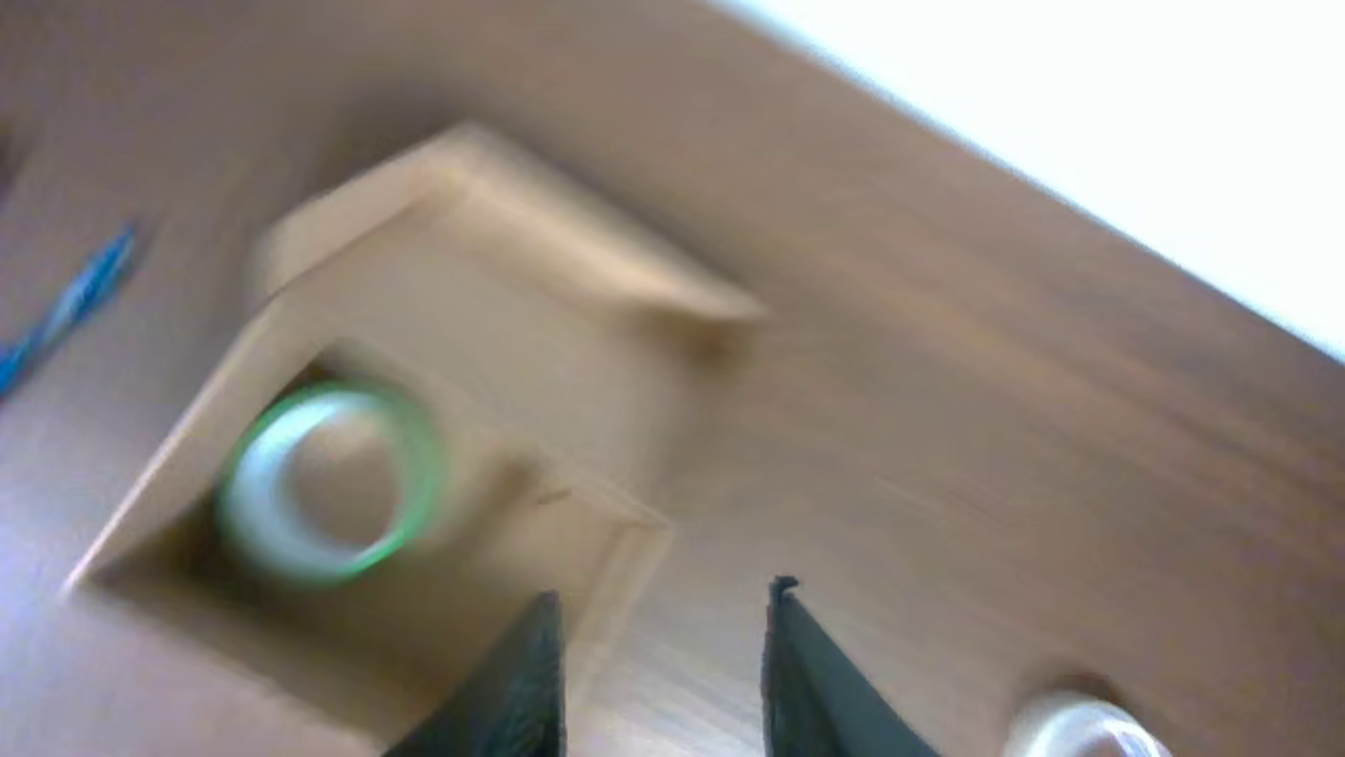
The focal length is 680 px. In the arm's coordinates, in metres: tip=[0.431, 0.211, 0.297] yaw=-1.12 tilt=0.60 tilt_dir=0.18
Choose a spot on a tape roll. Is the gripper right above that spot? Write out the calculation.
Tape roll: pixel (267, 526)
Where the gripper would land: (572, 511)
Offset right in the picture ≈ -0.164 m
Offset up in the picture ≈ -0.008 m
Picture right, in the arm's axes = (cos(yaw), sin(yaw)) = (cos(-1.12), sin(-1.12)) = (0.436, -0.900)
Picture up, in the arm's axes = (-sin(yaw), cos(yaw)) = (0.900, 0.436)
Move = offset right × picture right + offset up × picture up = -0.164 × (0.436, -0.900) + (-0.008) × (0.900, 0.436) = (-0.079, 0.144) m
New position = tip + move = (0.431, 0.211) + (-0.079, 0.144) = (0.352, 0.355) m
Length of the move = √((-0.079)² + 0.144²) = 0.164 m
Lined up (within 0.02 m)? 0.164 ≥ 0.02, so no
